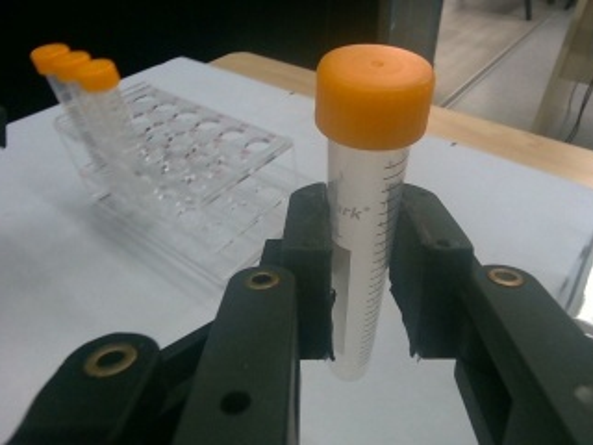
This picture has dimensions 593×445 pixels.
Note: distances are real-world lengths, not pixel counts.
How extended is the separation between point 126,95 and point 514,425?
0.341m

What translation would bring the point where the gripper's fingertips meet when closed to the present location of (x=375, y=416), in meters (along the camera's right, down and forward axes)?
(0.021, 0.091, 0.089)

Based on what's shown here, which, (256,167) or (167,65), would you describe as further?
(167,65)

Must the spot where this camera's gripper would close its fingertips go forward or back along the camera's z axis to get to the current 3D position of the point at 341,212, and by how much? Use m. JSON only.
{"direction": "back", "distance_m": 0.034}

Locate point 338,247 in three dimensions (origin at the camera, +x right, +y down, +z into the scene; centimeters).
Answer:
(0.9, 0.5, 8.5)

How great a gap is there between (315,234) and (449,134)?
1.314ft

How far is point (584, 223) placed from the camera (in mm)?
286

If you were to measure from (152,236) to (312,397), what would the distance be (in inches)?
6.75

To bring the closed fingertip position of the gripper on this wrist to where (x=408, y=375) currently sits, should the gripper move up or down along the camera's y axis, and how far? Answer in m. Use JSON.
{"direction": "down", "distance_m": 0.076}

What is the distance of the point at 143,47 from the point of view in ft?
3.341

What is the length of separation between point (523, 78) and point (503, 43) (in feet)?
1.785

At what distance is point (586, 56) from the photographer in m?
1.166

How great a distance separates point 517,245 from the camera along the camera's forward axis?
27.5 cm

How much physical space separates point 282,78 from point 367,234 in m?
0.514

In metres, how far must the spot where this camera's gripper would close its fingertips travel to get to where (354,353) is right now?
0.031

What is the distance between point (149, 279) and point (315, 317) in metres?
0.226

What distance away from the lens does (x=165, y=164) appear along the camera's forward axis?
25.4 cm

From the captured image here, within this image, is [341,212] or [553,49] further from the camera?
[553,49]

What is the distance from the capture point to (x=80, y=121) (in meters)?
0.282

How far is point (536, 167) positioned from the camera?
373 mm

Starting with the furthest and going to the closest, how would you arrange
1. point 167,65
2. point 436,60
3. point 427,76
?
1. point 436,60
2. point 167,65
3. point 427,76

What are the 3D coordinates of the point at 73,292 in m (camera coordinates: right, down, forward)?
(-0.145, 0.045, 0.274)

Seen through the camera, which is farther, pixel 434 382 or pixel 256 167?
pixel 256 167

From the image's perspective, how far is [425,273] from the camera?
0.073m

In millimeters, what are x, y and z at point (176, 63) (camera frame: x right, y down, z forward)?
(-159, -212, 554)

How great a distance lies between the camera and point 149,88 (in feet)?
1.092

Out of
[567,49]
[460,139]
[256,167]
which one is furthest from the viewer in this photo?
[567,49]
